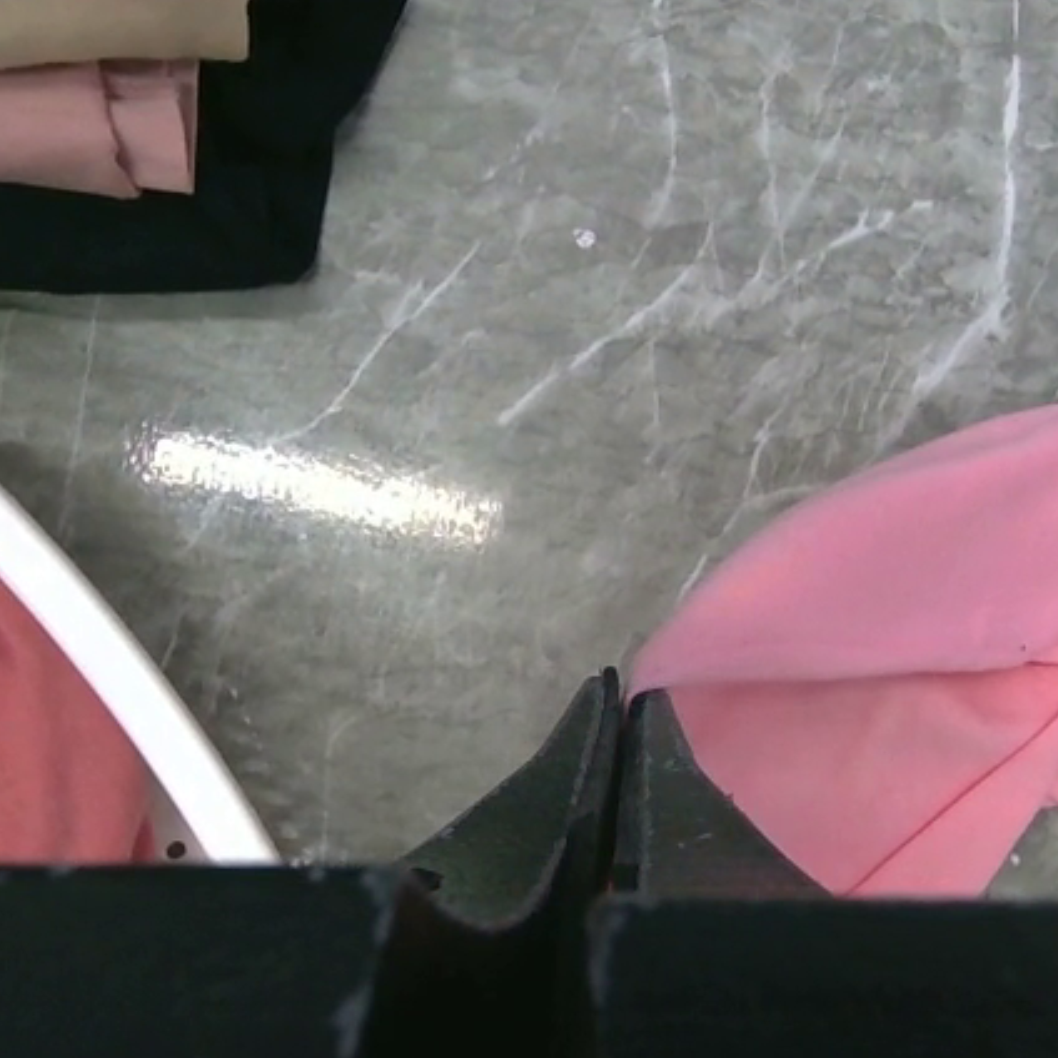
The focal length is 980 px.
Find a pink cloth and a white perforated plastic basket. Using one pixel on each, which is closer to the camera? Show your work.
Pink cloth: at (101, 131), depth ≈ 23.4 cm
White perforated plastic basket: at (205, 819), depth ≈ 20.8 cm
Depths: 20.8 < 23.4
Answer: white perforated plastic basket
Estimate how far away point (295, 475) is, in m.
0.297
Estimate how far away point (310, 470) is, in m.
0.298
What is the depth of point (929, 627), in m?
0.286
